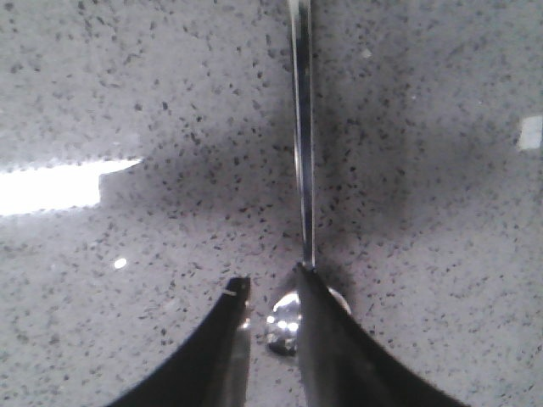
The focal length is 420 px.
Aiming the tool tip at the shiny silver oval-bowled spoon at 302,152 without moving forward requires 9 millimetres to the right and 30 millimetres up.
